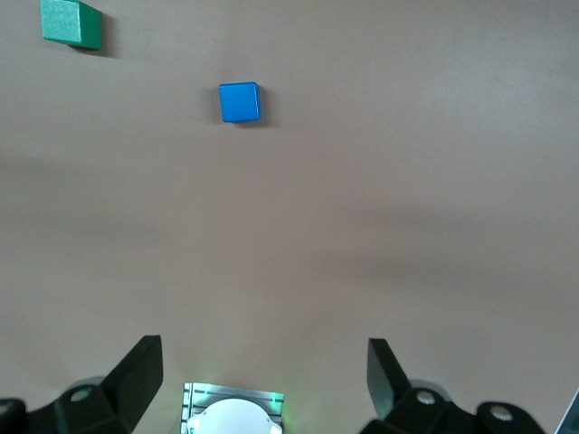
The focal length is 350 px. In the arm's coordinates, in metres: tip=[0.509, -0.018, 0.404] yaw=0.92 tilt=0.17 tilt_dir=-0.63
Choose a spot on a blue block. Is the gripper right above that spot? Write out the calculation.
Blue block: at (241, 101)
Spot straight below the gripper: (281, 183)
Offset right in the picture ≈ -0.050 m
Offset up in the picture ≈ 0.122 m
Picture right, in the arm's axes = (cos(yaw), sin(yaw)) = (cos(0.92), sin(0.92)) = (0.606, 0.796)
Picture up, in the arm's axes = (-sin(yaw), cos(yaw)) = (-0.796, 0.606)
Move = offset right × picture right + offset up × picture up = -0.050 × (0.606, 0.796) + 0.122 × (-0.796, 0.606) = (-0.127, 0.034) m
Target = tip + move = (0.509, -0.018) + (-0.127, 0.034) = (0.382, 0.016) m
Length of the move = √((-0.127)² + 0.034²) = 0.131 m
Lined up (within 0.02 m)? 0.131 ≥ 0.02, so no
